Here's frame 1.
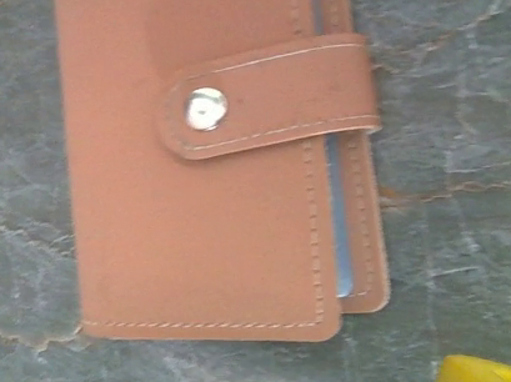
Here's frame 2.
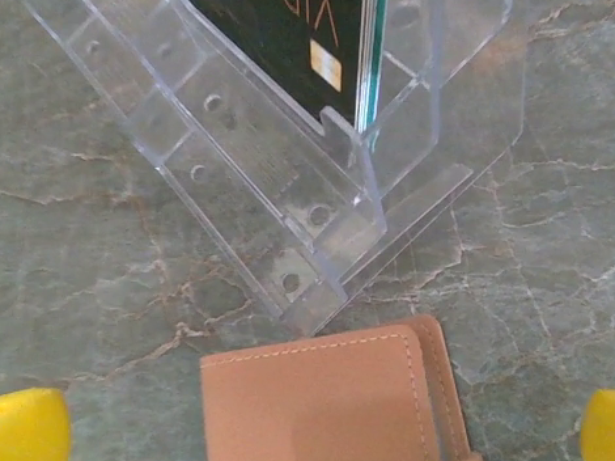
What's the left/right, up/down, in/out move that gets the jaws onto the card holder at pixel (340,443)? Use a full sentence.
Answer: For the tool tip to get to the card holder at pixel (340,443), move it 0.4 cm to the right, 4.5 cm down and 3.2 cm forward.
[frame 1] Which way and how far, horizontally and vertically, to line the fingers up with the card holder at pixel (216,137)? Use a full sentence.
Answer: The planar move that aligns the end effector with the card holder at pixel (216,137) is 0.1 cm to the right and 3.7 cm up.
